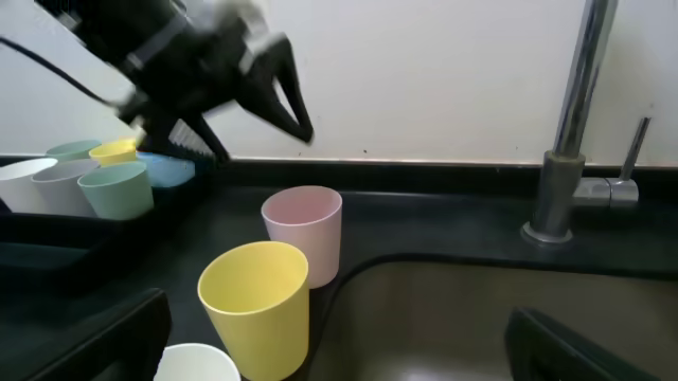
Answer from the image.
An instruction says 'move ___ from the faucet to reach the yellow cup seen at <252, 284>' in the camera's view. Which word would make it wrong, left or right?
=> Right
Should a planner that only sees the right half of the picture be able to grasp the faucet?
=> Yes
